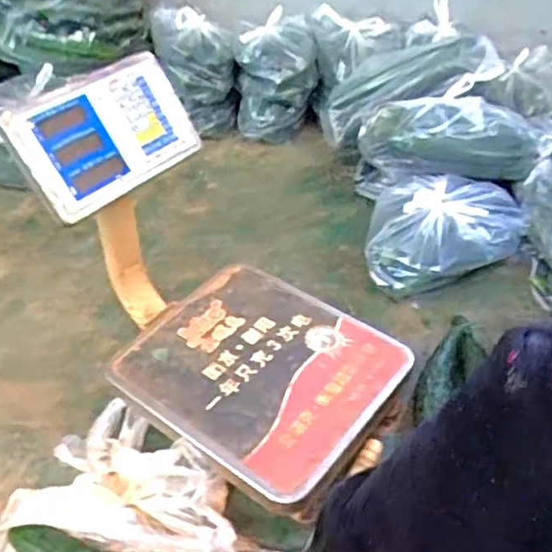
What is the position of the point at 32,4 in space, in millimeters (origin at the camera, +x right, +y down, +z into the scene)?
(-487, -543, 1274)

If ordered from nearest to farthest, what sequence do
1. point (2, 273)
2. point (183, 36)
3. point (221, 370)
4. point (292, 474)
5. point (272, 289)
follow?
point (292, 474), point (221, 370), point (272, 289), point (2, 273), point (183, 36)

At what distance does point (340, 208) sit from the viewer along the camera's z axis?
4.217ft

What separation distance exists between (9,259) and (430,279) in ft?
2.436

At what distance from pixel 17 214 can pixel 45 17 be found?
0.407 m

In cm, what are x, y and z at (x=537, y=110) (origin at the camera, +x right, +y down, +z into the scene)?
(60.9, -38.6, 148.5)

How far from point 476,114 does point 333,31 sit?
1.258ft

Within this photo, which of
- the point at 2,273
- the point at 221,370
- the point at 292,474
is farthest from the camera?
the point at 2,273

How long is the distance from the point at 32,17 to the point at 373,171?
75.8 centimetres

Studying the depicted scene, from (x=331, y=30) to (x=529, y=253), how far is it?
62.7 centimetres

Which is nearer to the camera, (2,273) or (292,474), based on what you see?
(292,474)

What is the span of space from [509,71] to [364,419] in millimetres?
1019

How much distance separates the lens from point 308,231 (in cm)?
123.6

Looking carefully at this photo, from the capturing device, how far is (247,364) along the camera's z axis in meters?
0.853

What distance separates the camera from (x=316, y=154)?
1.396 m

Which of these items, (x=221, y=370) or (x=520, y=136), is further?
(x=520, y=136)

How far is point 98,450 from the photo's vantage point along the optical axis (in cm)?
83.2

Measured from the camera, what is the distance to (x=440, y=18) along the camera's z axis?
4.556 feet

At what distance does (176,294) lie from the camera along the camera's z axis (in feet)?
3.584

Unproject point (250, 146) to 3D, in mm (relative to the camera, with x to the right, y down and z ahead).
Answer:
(-57, -285, 1404)

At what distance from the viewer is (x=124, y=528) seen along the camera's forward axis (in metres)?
0.731

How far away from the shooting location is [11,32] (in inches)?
52.71

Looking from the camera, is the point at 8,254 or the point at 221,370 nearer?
the point at 221,370
